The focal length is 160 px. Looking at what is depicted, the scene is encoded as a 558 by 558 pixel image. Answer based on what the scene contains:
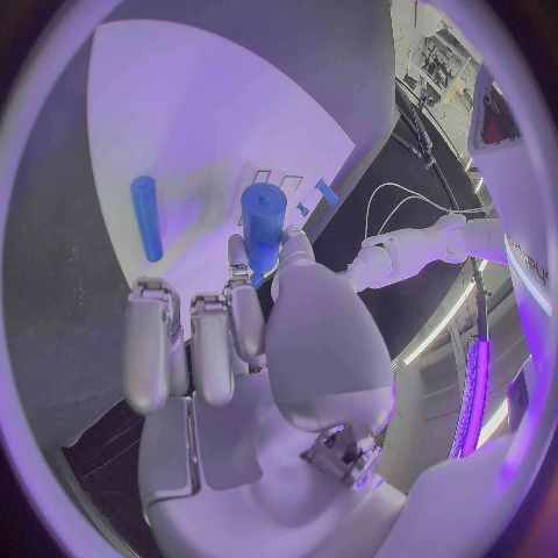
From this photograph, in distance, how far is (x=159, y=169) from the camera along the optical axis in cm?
7.0

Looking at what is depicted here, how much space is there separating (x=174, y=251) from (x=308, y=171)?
0.644ft

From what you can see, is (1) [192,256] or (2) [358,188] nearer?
(1) [192,256]

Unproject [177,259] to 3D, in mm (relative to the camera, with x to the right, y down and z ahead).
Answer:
(-94, -15, 137)

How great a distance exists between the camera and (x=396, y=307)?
77.0 centimetres

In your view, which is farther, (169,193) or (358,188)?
(358,188)

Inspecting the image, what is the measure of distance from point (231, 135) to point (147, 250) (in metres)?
0.088

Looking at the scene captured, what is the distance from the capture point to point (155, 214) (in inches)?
2.95

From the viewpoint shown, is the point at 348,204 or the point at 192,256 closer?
the point at 192,256

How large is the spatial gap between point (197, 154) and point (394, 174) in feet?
2.605

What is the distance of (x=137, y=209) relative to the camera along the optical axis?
0.066 meters

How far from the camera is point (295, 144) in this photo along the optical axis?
14.8 centimetres

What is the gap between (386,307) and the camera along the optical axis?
2.642 feet

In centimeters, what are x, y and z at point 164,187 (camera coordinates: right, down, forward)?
(-7.1, -4.7, 8.1)

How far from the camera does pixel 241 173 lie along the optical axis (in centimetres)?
12.5

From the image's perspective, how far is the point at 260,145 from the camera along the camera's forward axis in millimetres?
118

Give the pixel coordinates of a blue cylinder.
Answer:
(264,220)

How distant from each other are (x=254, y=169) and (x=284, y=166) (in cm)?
4.8
